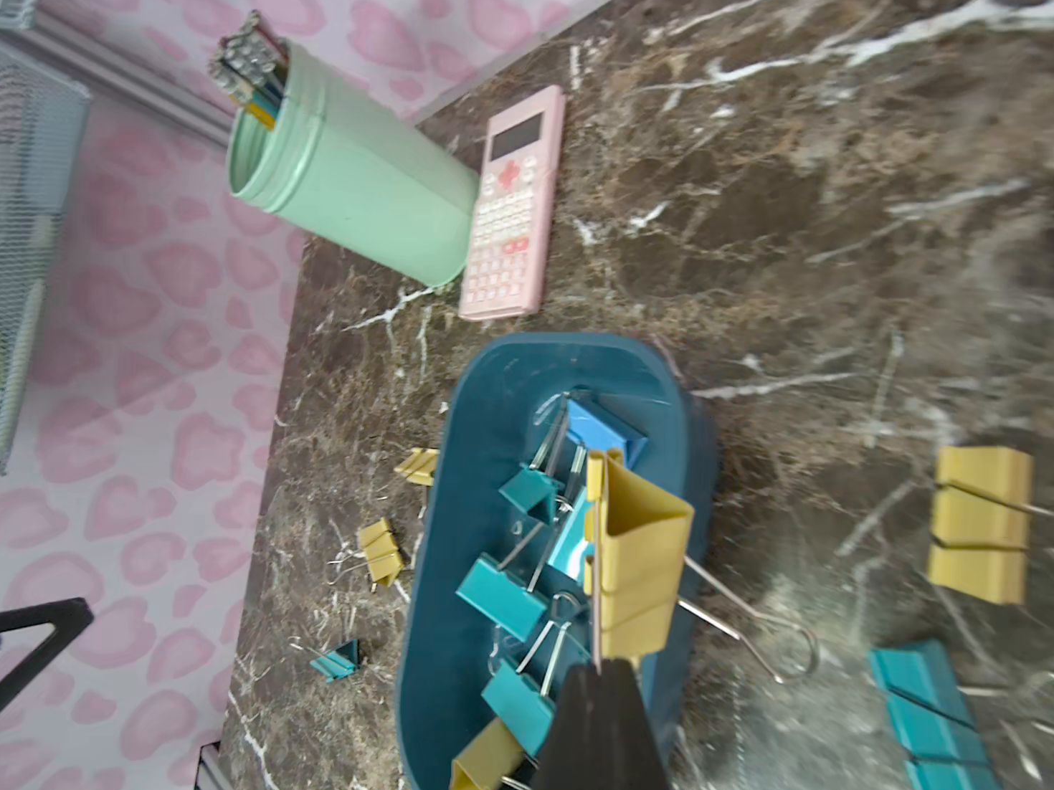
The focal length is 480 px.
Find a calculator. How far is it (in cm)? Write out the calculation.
Pixel: (506, 262)
Edges: (497, 317), (526, 100)
Size in pixels = sqrt((526 - 497)^2 + (317 - 100)^2) = 219 px
Real size: about 16.5 cm
Depth = focal length * real size / size in pixels = 480 * 16.5 / 219 = 36.2 cm
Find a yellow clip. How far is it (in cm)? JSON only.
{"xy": [416, 467], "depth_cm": 39.4}
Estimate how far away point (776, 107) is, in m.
0.266
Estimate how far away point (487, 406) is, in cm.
31.0
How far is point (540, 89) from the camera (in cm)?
39.7
